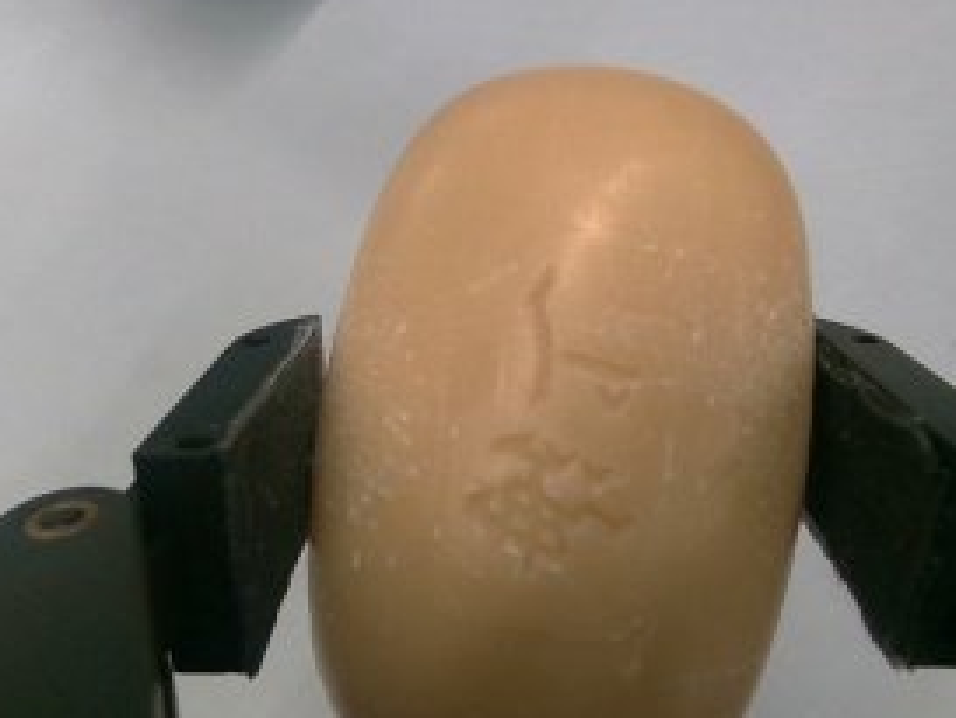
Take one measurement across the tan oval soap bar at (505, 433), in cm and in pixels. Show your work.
Actual size: about 5.5 cm
Opposite edges: (325, 414), (802, 465)
Size in the image = sqrt((802 - 325)^2 + (465 - 414)^2) = 480 px
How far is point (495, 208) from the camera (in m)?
0.083
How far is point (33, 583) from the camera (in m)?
0.063
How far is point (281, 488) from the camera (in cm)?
8.7
